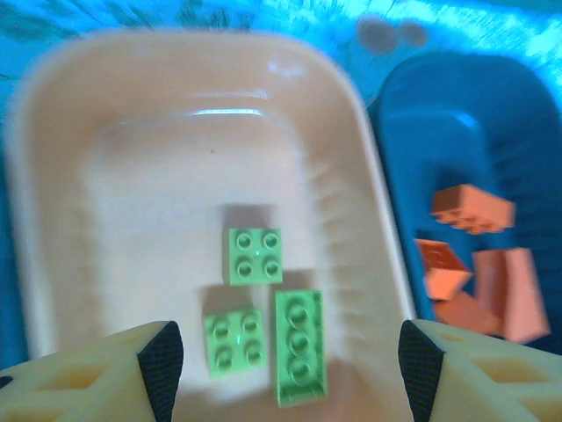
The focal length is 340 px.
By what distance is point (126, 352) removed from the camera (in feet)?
0.237

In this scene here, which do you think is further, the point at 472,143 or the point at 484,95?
the point at 472,143

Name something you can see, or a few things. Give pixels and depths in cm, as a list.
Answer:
- orange tub (35, 193): 13.3 cm
- orange bricks (471, 208): 24.6 cm

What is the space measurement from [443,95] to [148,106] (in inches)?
8.46

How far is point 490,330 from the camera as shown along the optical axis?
0.785 ft

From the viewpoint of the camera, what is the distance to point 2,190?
12.9 cm

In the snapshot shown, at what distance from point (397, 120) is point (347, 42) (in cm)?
7.5

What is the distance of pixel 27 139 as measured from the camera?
134mm

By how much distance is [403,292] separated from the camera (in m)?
0.178

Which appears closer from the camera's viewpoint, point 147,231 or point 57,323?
point 57,323

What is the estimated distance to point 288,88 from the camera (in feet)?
0.678

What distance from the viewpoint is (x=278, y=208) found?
0.751 ft

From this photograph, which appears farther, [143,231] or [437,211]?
[437,211]

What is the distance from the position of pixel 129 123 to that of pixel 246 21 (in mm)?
117

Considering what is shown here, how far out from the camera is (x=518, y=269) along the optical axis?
0.251 m

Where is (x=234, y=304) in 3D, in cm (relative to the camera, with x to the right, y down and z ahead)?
(-3.0, 5.7, 21.0)

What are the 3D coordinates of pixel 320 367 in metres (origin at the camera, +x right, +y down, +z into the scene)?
(0.023, 0.096, 0.210)

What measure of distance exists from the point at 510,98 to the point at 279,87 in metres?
0.188
